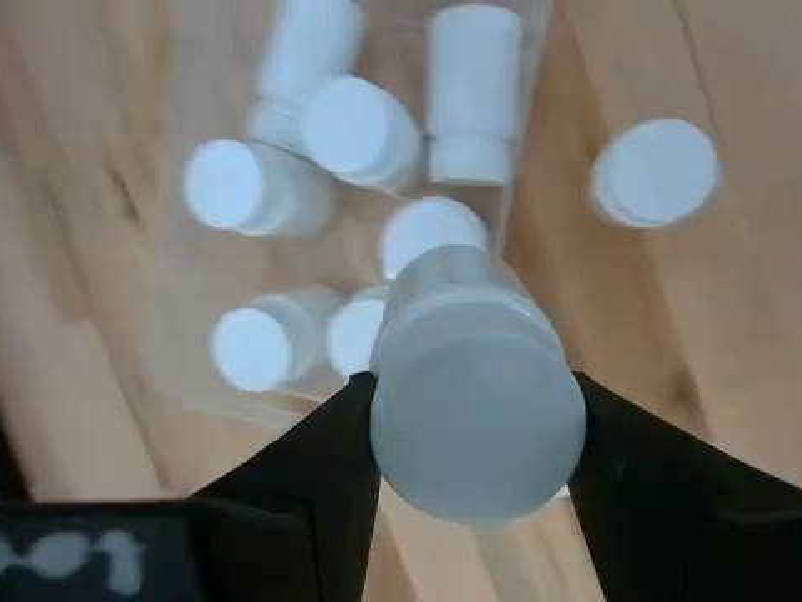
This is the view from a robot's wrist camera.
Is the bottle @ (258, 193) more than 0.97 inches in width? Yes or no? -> yes
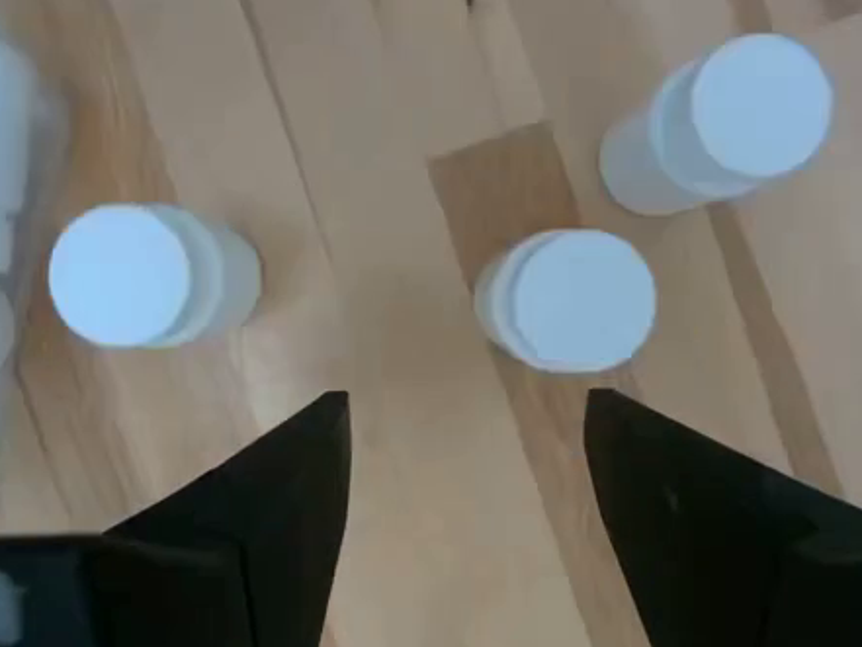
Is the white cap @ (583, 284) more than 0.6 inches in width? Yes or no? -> yes
